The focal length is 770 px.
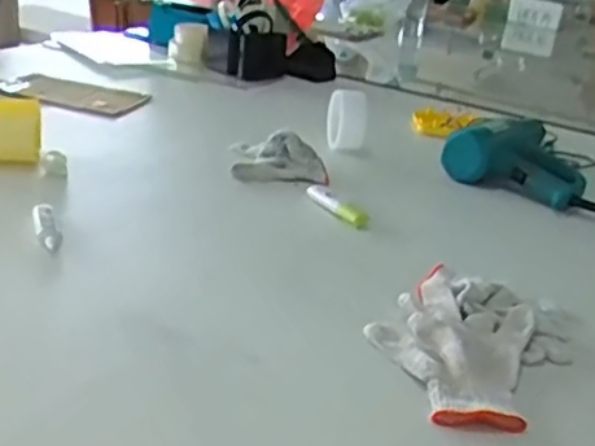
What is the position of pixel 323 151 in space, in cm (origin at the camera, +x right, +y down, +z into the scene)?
(4.2, -11.6, 123.6)

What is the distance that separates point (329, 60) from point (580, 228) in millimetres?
831

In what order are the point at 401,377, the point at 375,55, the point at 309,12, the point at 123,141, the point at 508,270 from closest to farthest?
1. the point at 401,377
2. the point at 508,270
3. the point at 123,141
4. the point at 309,12
5. the point at 375,55

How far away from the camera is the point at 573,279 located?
0.93 meters

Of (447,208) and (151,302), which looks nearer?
(151,302)

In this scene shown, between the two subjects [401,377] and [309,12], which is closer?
[401,377]

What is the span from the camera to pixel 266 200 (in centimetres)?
96.9

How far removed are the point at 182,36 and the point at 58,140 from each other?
2.020ft

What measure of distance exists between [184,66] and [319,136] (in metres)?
0.50

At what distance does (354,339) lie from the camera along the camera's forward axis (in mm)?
659

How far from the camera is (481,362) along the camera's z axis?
0.62m

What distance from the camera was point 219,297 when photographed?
72.0cm

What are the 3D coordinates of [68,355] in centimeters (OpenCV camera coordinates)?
(-18.6, 10.8, 62.1)

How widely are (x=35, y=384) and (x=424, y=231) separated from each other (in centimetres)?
64.3

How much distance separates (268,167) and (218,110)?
41.8 centimetres

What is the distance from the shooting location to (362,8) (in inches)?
100.62

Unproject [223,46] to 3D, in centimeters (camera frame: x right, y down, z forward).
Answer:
(-15.1, -36.2, 156.7)

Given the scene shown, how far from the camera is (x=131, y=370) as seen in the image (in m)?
0.62

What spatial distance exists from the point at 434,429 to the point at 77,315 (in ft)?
1.06

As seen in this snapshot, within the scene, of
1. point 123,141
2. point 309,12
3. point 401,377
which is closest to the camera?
point 401,377

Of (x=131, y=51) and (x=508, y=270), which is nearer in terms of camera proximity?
(x=508, y=270)

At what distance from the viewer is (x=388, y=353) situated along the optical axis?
0.64 meters

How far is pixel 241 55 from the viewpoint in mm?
1549
